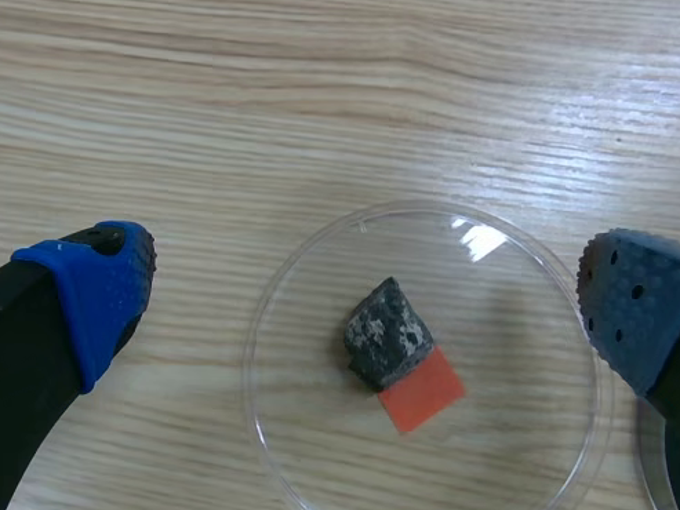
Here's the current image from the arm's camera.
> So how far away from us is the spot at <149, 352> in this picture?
6.1 in
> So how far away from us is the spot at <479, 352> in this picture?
6.1 in
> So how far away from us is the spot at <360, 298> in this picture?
6.1 in
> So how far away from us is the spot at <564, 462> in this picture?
5.9 in
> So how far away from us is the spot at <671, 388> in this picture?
3.6 in
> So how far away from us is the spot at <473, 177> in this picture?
6.3 in
